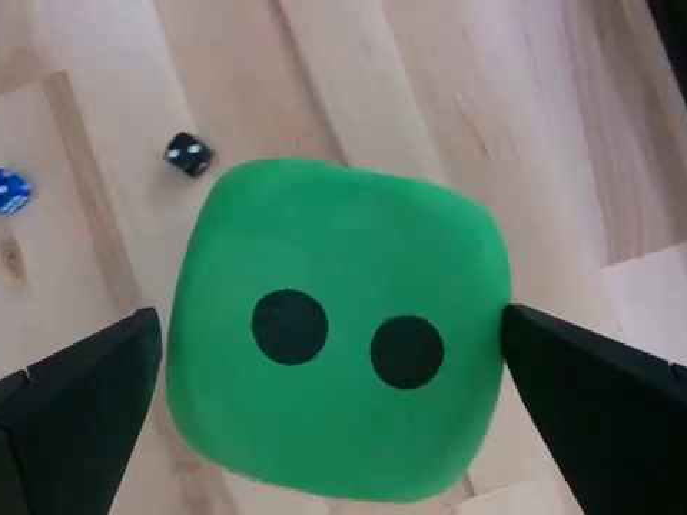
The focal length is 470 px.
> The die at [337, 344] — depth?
10.1 cm
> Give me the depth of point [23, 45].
17.8 cm
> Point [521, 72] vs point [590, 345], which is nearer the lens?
Point [590, 345]
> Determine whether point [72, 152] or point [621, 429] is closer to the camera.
Point [621, 429]
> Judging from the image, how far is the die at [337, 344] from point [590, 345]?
4.7 cm
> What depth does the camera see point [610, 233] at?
18.3 cm
